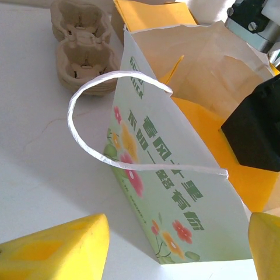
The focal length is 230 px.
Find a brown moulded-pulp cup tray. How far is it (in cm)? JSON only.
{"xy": [83, 49], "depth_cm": 41.9}
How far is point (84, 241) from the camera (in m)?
0.071
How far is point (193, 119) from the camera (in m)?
0.228
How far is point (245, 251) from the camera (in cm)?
16.5
